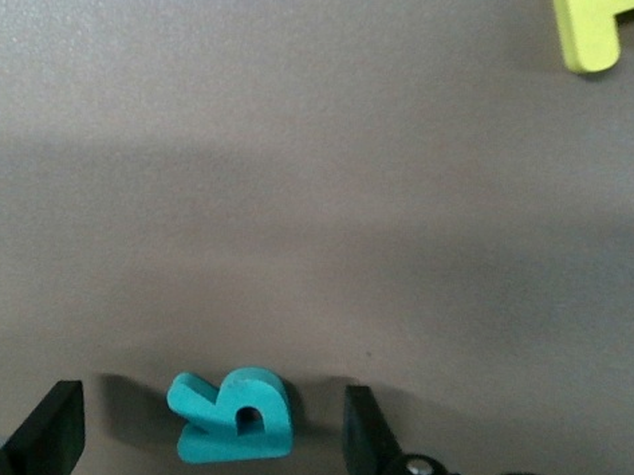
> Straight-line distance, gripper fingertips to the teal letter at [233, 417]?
roughly 0.8 inches
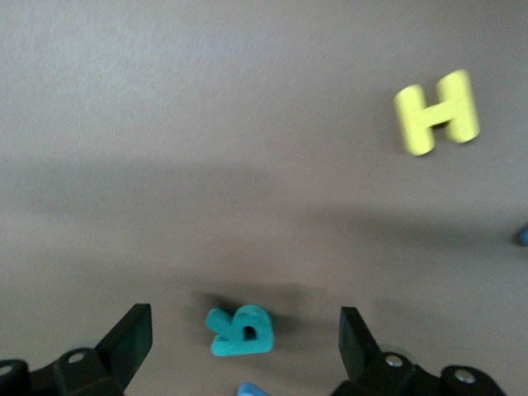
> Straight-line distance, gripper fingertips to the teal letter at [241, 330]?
roughly 0.4 inches
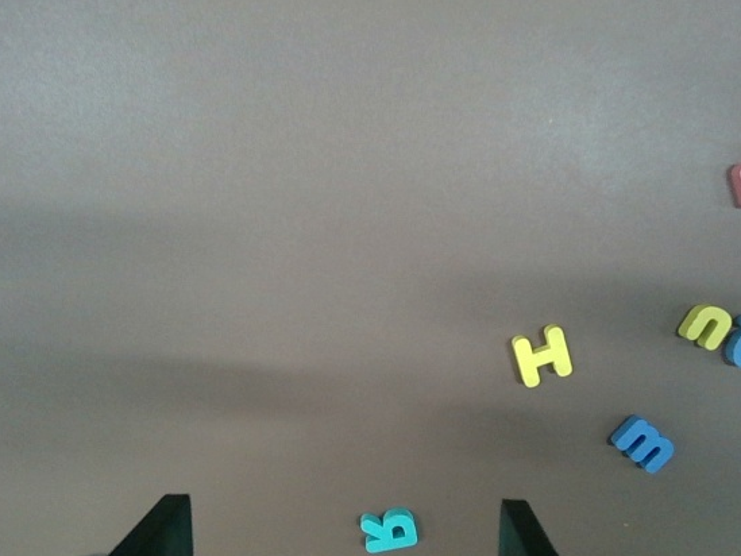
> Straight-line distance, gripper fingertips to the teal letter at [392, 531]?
roughly 7.6 inches
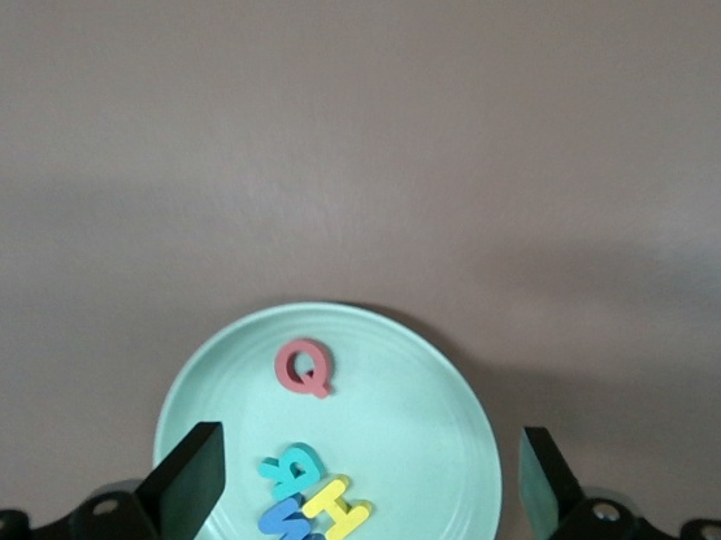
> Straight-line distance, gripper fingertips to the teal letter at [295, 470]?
roughly 6.3 inches
